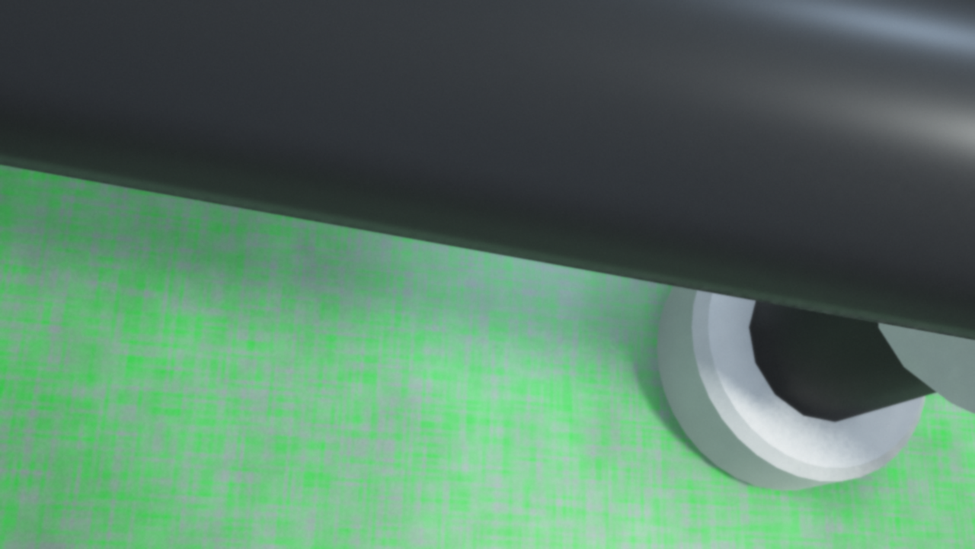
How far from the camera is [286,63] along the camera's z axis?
0.123 metres

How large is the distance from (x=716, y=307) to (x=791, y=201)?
22.4 cm

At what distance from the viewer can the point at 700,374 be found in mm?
348

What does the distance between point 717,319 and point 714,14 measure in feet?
0.770

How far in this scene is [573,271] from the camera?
381 millimetres

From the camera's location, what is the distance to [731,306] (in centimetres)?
35.5

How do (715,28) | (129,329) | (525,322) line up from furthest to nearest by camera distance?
1. (525,322)
2. (129,329)
3. (715,28)

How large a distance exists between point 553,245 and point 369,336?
0.709 feet

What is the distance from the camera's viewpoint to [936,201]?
0.439 ft

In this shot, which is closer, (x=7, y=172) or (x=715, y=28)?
(x=715, y=28)

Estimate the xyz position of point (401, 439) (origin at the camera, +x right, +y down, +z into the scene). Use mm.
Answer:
(-28, 54, 344)

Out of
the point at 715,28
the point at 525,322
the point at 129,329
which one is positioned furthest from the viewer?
the point at 525,322

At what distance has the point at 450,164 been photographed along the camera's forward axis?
5.13 inches

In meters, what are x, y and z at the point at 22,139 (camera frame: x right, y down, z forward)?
(-0.059, -0.017, 0.132)

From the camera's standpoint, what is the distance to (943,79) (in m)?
0.131

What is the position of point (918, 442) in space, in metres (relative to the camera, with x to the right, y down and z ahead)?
(0.167, 0.065, 0.403)

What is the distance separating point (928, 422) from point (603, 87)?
0.332 metres

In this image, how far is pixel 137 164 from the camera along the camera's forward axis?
5.29 inches

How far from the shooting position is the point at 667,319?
374 millimetres

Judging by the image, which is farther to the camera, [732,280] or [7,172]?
[7,172]

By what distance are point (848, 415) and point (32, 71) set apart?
0.288m

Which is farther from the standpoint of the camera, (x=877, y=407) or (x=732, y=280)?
(x=877, y=407)

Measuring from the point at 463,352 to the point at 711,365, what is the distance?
0.084 meters
